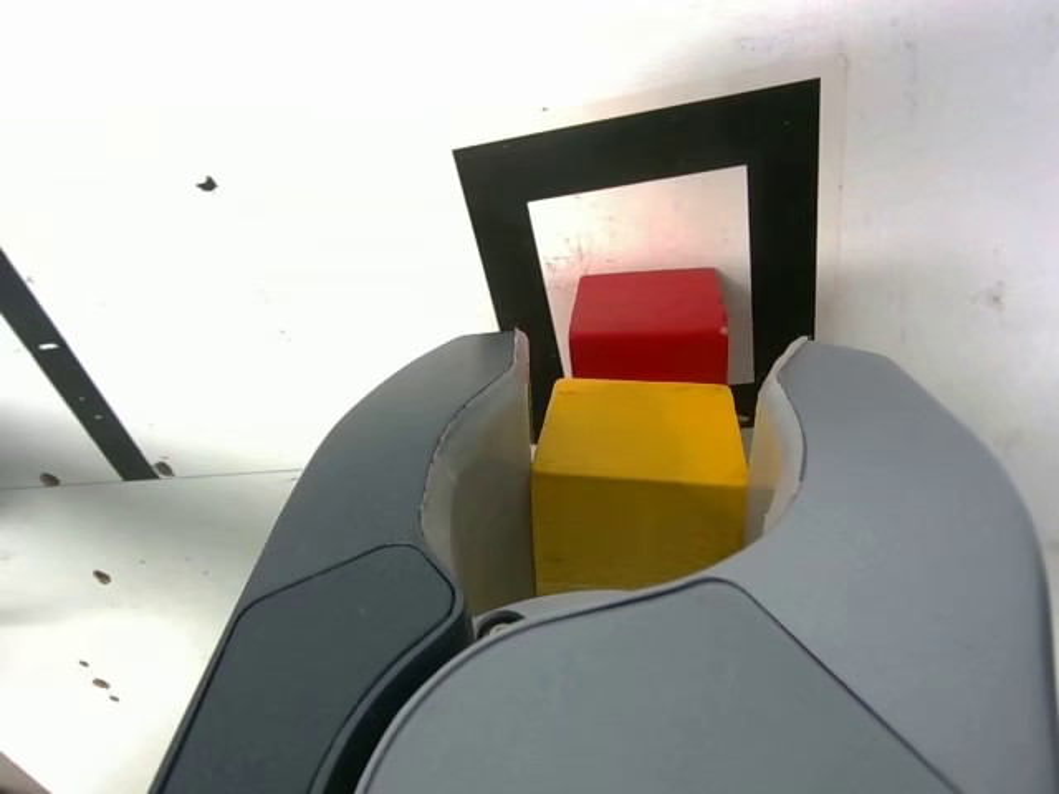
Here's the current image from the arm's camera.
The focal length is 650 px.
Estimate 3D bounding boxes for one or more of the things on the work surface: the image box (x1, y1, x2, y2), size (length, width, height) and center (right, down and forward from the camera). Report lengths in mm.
red cube: [569, 268, 728, 384], [39, 16, 40], [33, -23, 181] mm

